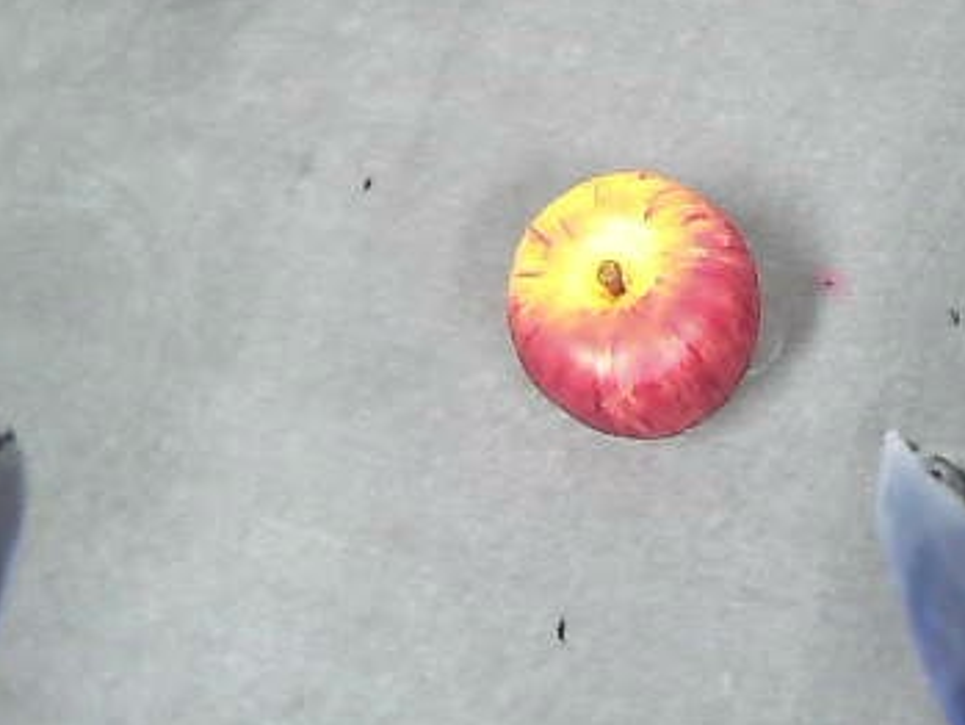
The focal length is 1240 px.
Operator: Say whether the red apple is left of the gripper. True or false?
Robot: False.
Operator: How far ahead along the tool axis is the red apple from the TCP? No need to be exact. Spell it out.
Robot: Eighteen centimetres.
